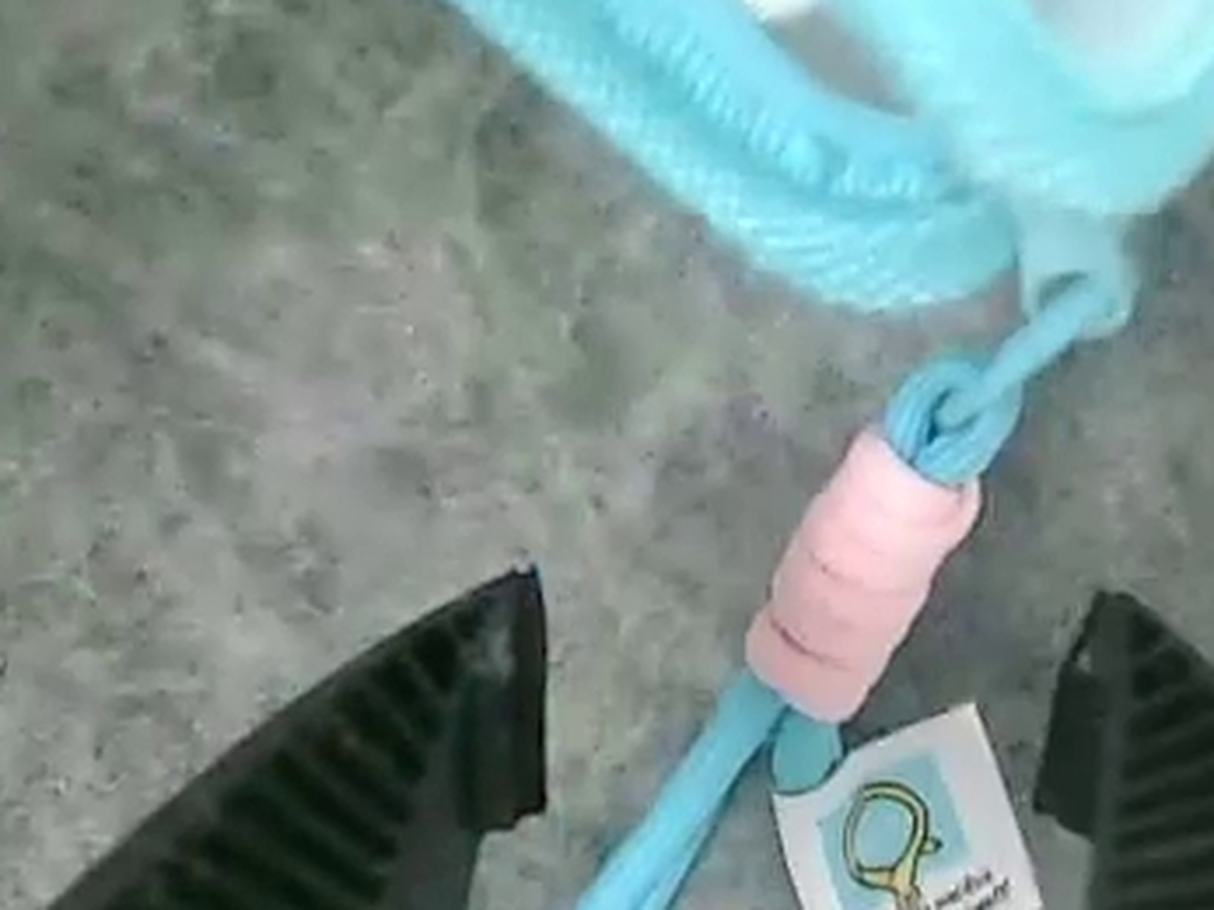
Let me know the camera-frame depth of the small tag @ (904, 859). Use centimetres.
Around 19.4 cm
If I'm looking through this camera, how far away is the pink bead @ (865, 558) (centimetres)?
Around 16.3 cm
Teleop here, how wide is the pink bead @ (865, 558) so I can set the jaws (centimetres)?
Around 1.5 cm
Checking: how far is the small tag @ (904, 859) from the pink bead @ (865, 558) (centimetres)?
Around 5.2 cm
